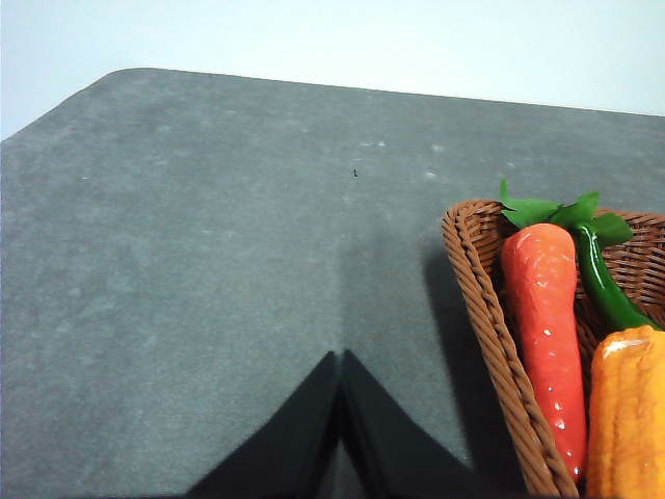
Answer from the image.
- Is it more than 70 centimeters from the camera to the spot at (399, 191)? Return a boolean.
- false
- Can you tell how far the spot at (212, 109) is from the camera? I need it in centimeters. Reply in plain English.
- The spot at (212, 109) is at a depth of 59.1 centimeters.
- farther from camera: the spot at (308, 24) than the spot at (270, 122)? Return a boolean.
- true
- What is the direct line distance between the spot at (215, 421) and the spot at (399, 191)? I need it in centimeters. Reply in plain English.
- Measured in 3D, the distance from the spot at (215, 421) to the spot at (399, 191) is 28.7 centimeters.
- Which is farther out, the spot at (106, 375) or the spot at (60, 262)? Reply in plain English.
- For the spot at (106, 375) versus the spot at (60, 262), the deeper object is the spot at (60, 262).
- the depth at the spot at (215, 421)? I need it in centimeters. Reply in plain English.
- Looking through the camera, the spot at (215, 421) is about 23.9 centimeters away.
